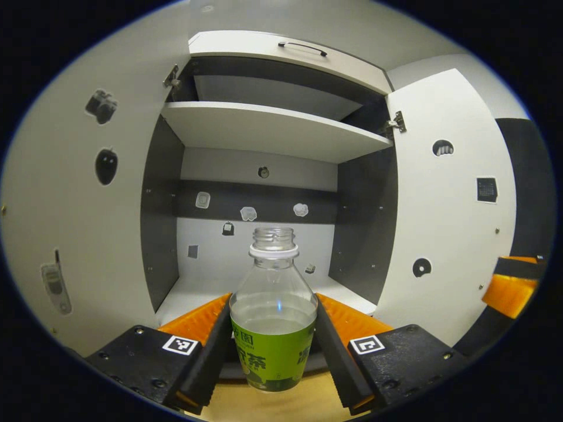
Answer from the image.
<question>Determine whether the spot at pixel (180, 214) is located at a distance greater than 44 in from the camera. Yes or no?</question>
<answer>no</answer>
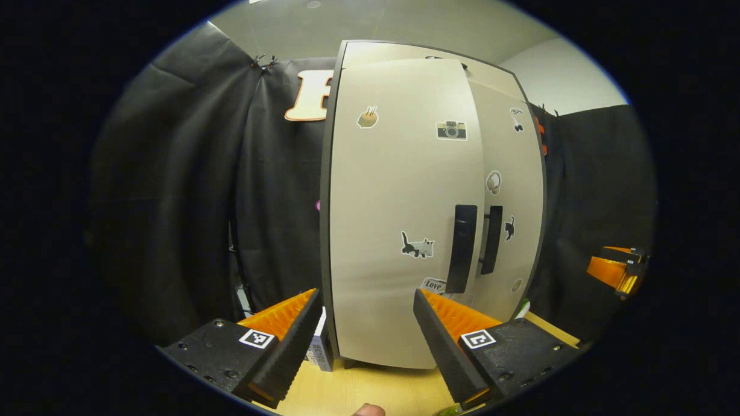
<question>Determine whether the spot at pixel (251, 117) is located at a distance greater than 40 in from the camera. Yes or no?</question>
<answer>no</answer>
